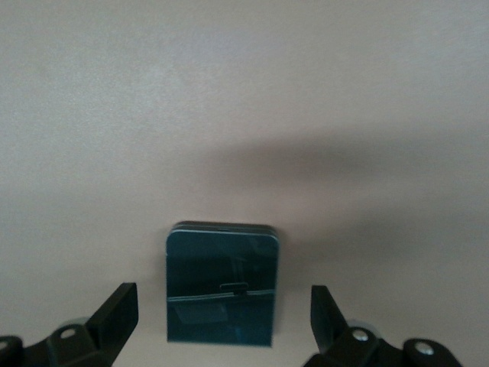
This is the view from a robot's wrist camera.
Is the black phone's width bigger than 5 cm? Yes.
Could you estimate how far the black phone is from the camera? 18.8 cm.
